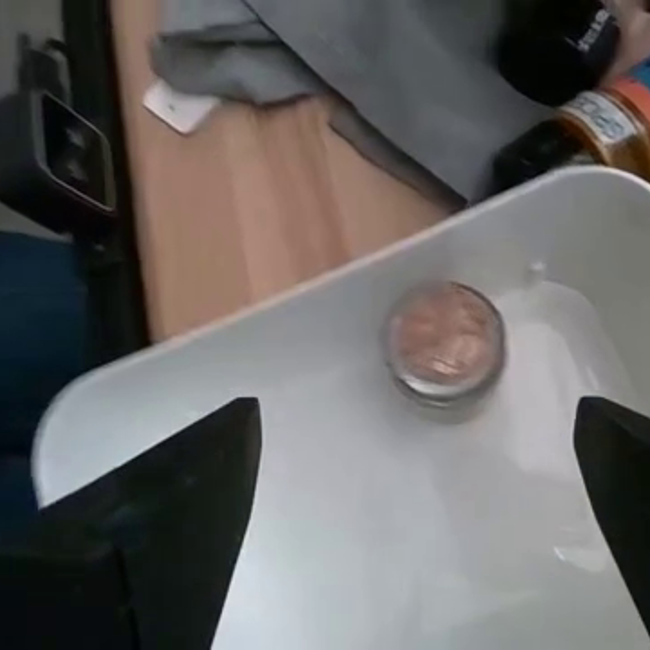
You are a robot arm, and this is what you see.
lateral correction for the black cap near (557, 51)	right
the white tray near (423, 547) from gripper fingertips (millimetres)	134
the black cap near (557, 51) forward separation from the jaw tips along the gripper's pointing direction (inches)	6.2
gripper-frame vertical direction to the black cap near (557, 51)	up
